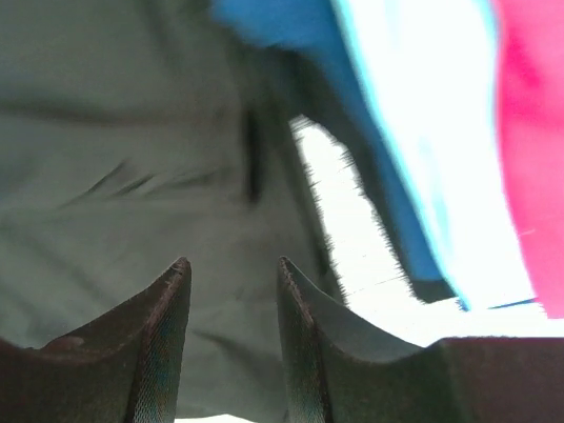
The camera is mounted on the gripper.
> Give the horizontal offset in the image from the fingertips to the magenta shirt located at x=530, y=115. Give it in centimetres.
right 8.5cm
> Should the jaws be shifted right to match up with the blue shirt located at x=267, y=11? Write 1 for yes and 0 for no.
1
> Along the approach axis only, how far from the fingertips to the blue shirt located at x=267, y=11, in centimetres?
4.6cm
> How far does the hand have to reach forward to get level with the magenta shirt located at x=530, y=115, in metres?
0.015m
